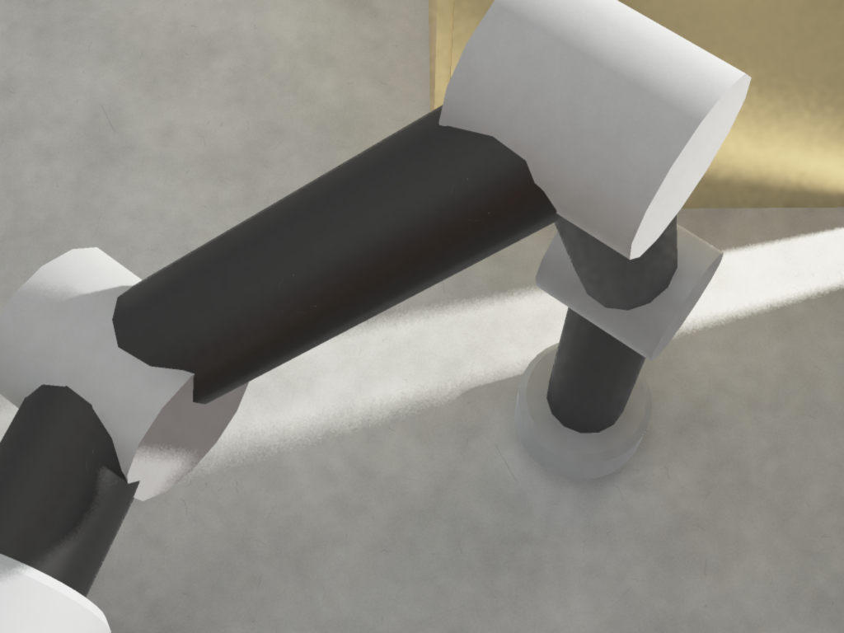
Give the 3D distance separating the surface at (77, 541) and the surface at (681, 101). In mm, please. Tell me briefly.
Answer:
About 199 millimeters.
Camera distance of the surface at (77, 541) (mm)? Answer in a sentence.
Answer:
Its depth is about 341 millimeters.
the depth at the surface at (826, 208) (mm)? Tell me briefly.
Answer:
About 749 millimeters.
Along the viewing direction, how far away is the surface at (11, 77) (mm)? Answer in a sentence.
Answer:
The camera is 787 millimeters from the surface at (11, 77).
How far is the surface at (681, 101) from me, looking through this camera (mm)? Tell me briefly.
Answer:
288 millimeters from the camera.
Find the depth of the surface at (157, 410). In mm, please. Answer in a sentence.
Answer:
It's about 347 millimeters away.
